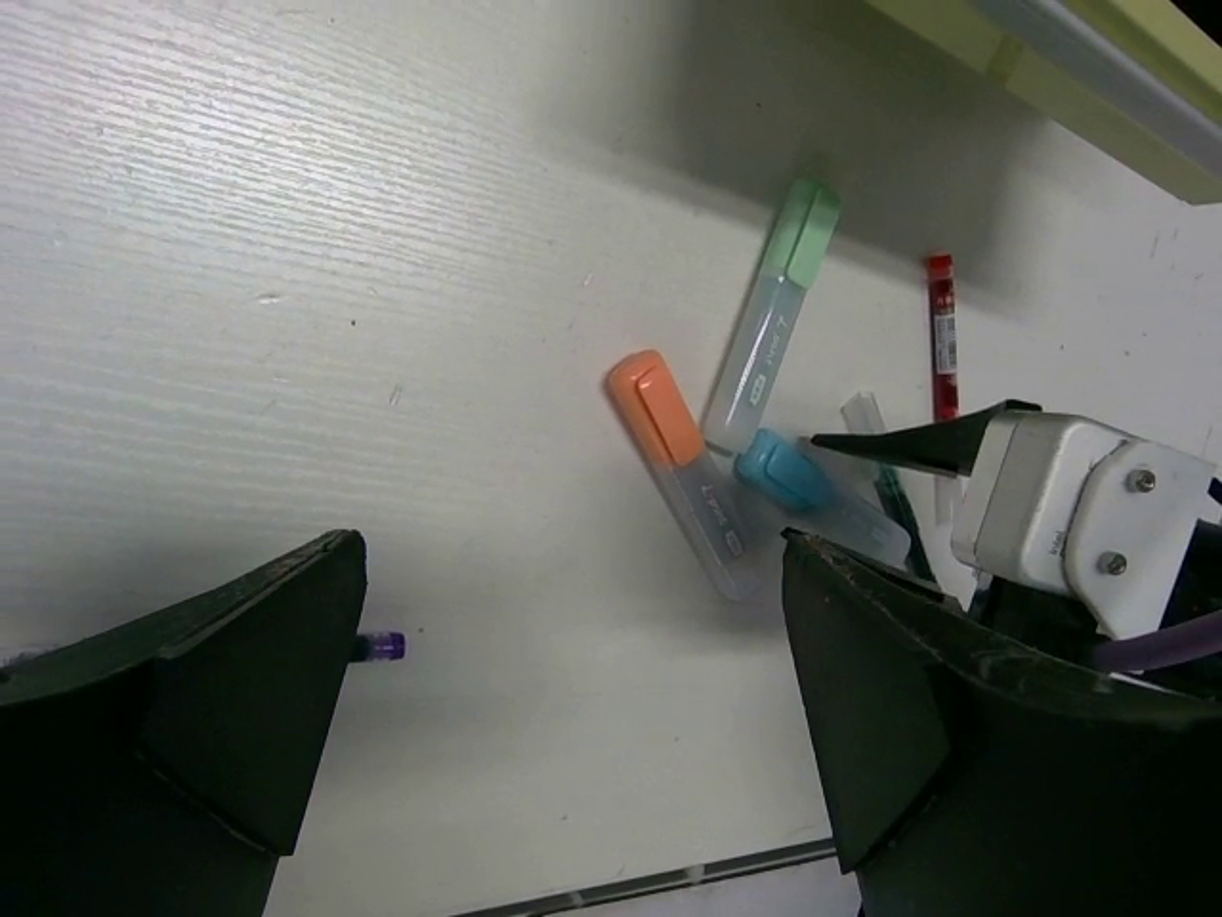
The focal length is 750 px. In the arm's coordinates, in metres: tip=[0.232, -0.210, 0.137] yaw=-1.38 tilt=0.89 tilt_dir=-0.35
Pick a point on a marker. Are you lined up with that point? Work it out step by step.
Marker: pixel (642, 386)
Spot straight below the gripper: (389, 466)
Offset right in the picture ≈ 0.091 m
Offset up in the picture ≈ 0.025 m
Picture right, in the arm's axes = (cos(yaw), sin(yaw)) = (cos(-1.38), sin(-1.38)) = (0.190, -0.982)
Picture up, in the arm's axes = (-sin(yaw), cos(yaw)) = (0.982, 0.190)
Move = offset right × picture right + offset up × picture up = 0.091 × (0.190, -0.982) + 0.025 × (0.982, 0.190) = (0.042, -0.085) m
New position = tip + move = (0.232, -0.210) + (0.042, -0.085) = (0.274, -0.295) m
Distance to move = √(0.042² + (-0.085)²) = 0.095 m
Lined up (within 0.02 m)? 0.095 ≥ 0.02, so no
